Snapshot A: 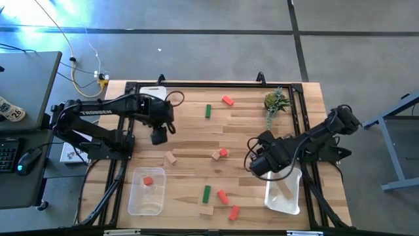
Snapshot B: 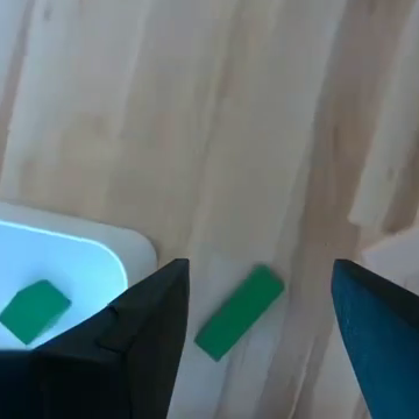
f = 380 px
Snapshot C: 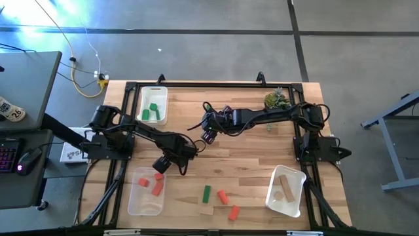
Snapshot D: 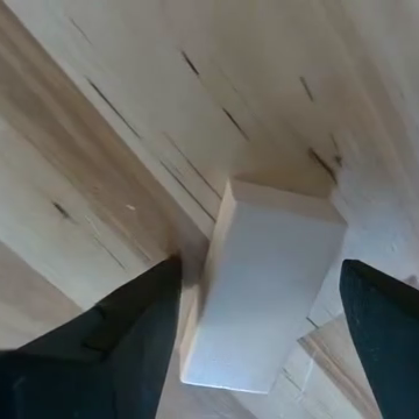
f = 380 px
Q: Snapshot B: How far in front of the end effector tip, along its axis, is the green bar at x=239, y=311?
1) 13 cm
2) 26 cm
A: 1)
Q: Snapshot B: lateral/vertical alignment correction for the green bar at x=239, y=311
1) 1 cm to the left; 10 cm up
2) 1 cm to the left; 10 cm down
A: 2)
